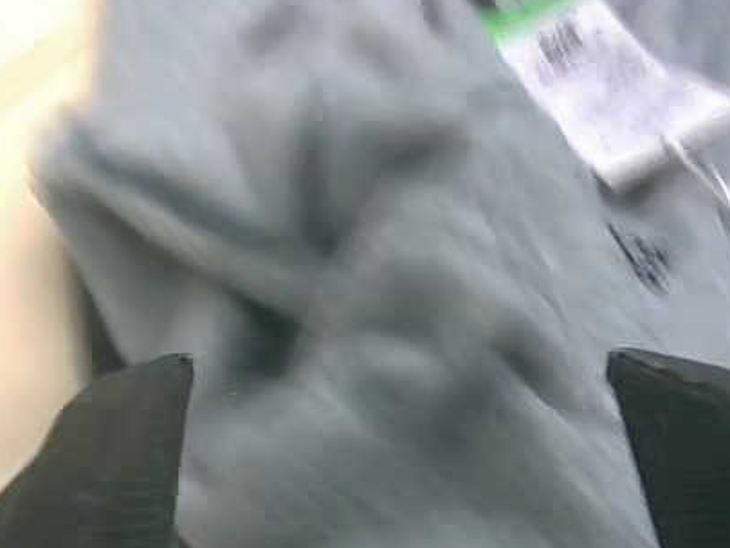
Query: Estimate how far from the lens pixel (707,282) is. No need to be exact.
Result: 19 cm
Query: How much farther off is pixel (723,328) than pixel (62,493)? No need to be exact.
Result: 12 cm
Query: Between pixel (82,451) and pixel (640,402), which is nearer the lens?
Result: pixel (82,451)
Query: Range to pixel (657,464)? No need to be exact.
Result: 9 cm
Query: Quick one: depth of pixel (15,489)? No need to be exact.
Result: 6 cm
